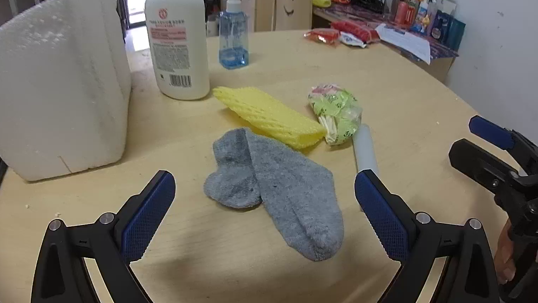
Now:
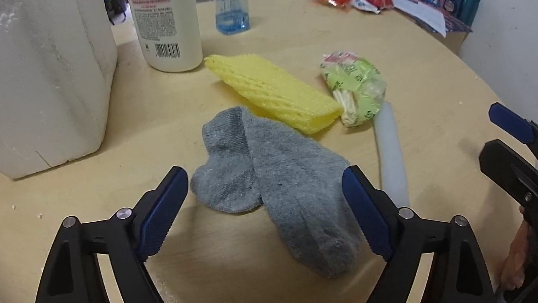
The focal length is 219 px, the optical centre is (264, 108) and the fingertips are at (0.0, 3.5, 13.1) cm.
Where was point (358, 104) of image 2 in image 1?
[338, 126]
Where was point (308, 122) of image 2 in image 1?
[296, 139]
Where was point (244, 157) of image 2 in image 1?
[246, 168]
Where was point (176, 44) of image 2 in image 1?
[188, 76]
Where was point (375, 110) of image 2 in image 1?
[352, 130]
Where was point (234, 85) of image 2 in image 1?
[238, 111]
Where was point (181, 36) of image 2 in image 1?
[193, 69]
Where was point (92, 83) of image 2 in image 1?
[116, 102]
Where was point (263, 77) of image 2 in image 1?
[262, 105]
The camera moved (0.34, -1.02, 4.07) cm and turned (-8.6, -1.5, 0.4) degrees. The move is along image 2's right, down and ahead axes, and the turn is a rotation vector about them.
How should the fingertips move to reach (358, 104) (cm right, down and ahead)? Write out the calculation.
Same point in image 1: (338, 126)
Lens distortion: too large to triangulate
Depth by eye ~ 15.6 cm
Right of the camera ~ 7.1 cm
Down from the camera ~ -0.2 cm
Offset = (right, down, depth) - fingertips = (7.1, -0.2, 15.6) - (0.0, 3.5, 13.1) = (7.1, -3.7, 2.5) cm
Would closing now pinch that exact spot? no
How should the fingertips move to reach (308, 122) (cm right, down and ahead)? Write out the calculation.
Same point in image 1: (296, 139)
Lens distortion: small
With the camera's turn undone = (296, 139) rotated by (8.6, 1.5, -0.4) degrees = (302, 106)
Disparity in y = 106 - 122 = -16 px
Pixels from centre = 106 - 108 = -2 px
Depth = (focal length * move down - pixels from centre * move ahead) / disparity = (219 * (-1.02) - (-2) * 4.07) / (-16) = (-223.38 - (-8.14)) / (-16) = -215.24 / (-16) = 13.5 cm
Right of the camera = (x - centre x) * depth / focal length = (308 - 264) * 13.5 / 219 = 2.7 cm
Down from the camera = (y - centre y) * depth / focal length = (122 - 108) * 13.5 / 219 = 0.9 cm
Offset = (right, down, depth) - fingertips = (2.7, 0.9, 13.5) - (0.0, 3.5, 13.1) = (2.7, -2.6, 0.4) cm
Would closing now pinch that exact spot? no
